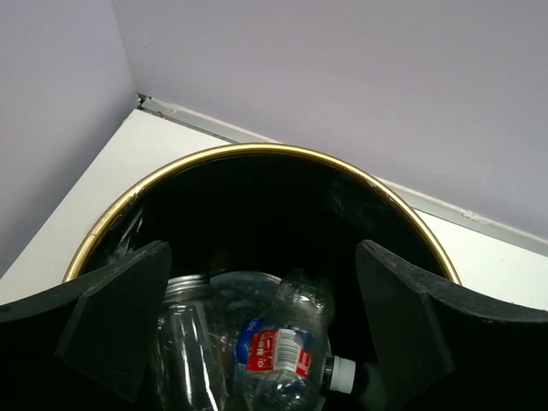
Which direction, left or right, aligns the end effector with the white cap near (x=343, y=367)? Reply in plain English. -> Right, as far as I can tell.
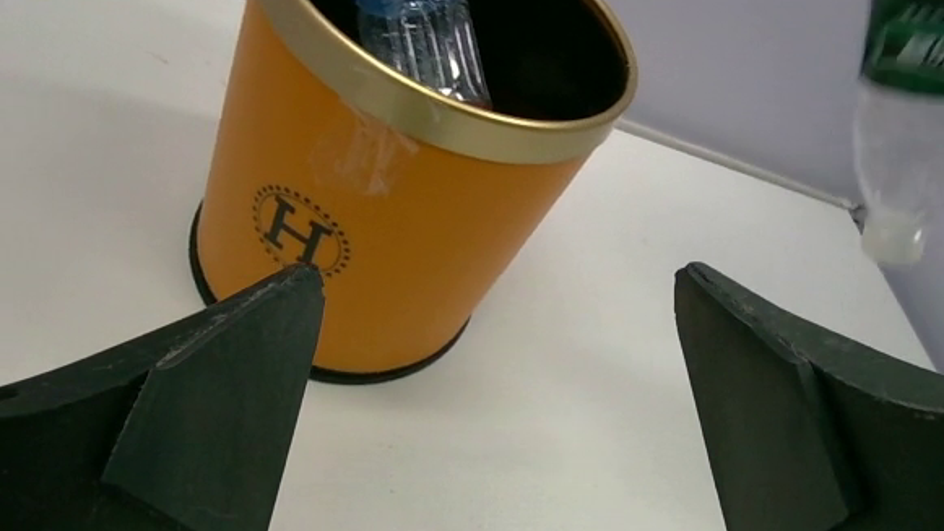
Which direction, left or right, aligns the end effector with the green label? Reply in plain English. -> Right, as far as I can tell.
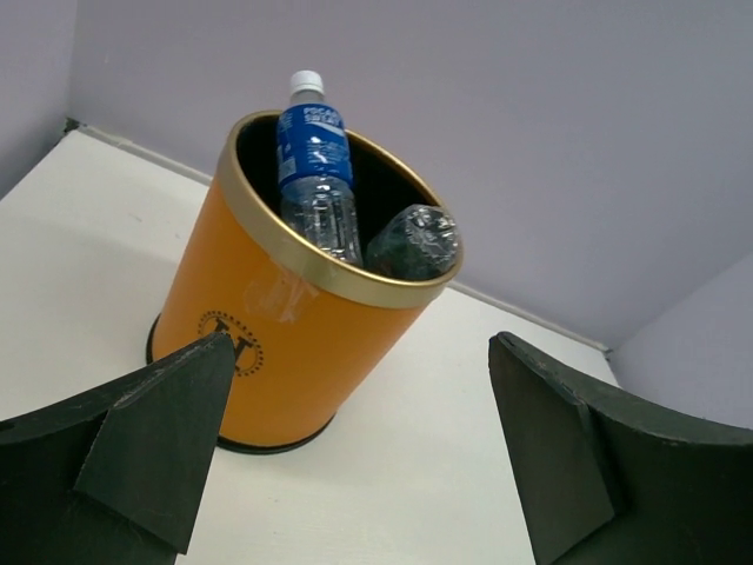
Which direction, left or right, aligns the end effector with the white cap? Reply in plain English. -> Left, as far as I can tell.
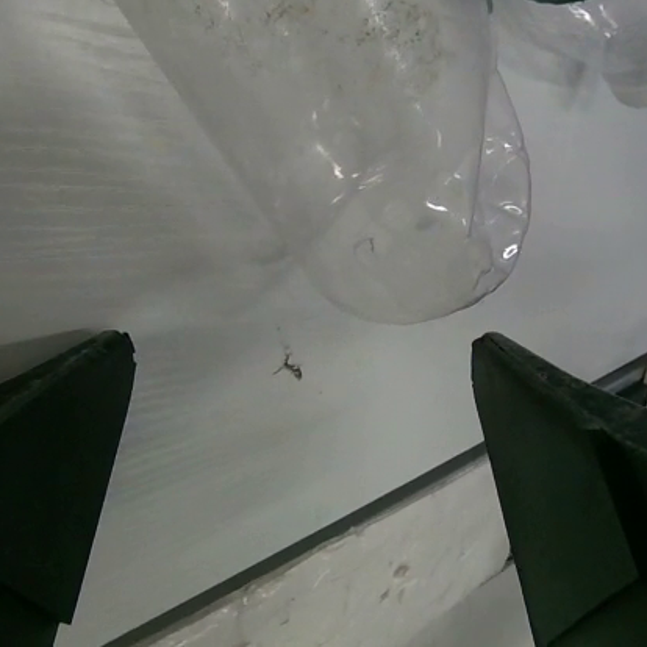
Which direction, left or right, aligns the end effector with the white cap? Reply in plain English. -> Right, as far as I can tell.
